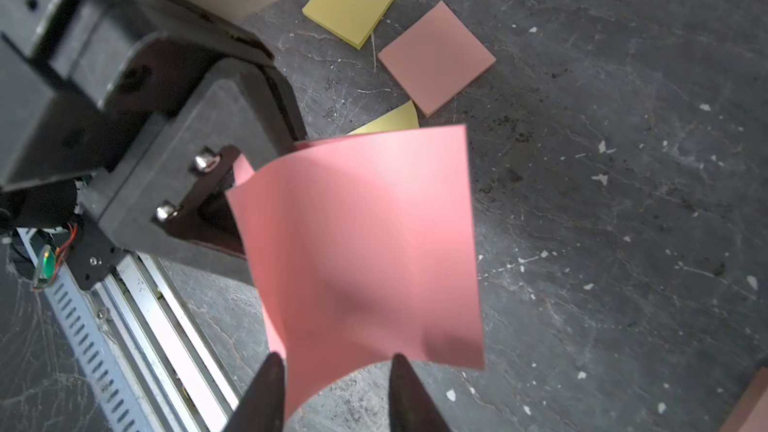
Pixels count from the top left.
Input: Would it be correct to say the yellow square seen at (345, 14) sits farther from the lens than the pink page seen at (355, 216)?
Output: Yes.
Input: If the camera focused exactly on the yellow square, would the pink page be blurred because it lies in front of the focus or behind the focus?
Output: In front of the focus.
